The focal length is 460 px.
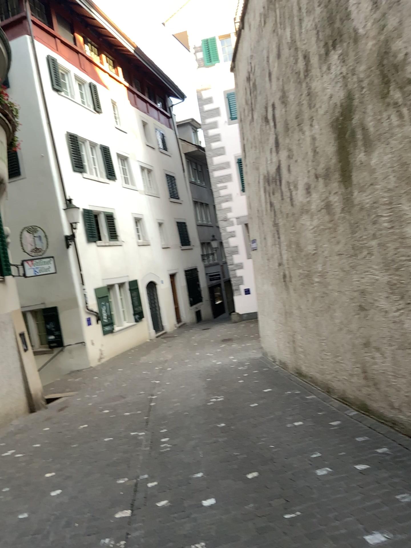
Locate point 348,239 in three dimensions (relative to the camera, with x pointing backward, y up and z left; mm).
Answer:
(-4234, 263, -1342)

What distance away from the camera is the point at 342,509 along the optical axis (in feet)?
8.93

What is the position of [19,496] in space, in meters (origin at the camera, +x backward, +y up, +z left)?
(-4.03, -2.02, 1.64)

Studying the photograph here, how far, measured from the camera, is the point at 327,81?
4.34 meters

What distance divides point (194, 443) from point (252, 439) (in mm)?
630

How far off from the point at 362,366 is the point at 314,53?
3146mm

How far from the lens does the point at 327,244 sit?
4855mm

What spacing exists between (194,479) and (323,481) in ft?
3.59

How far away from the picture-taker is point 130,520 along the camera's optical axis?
10.6 ft

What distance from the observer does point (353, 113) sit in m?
3.77

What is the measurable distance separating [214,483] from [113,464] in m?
1.43

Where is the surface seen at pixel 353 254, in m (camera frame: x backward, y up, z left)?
(-4.17, 0.12, -1.36)

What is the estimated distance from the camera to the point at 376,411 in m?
4.04

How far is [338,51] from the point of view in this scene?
13.1 feet

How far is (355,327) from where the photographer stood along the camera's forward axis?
4.30m

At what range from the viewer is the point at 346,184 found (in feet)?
13.4
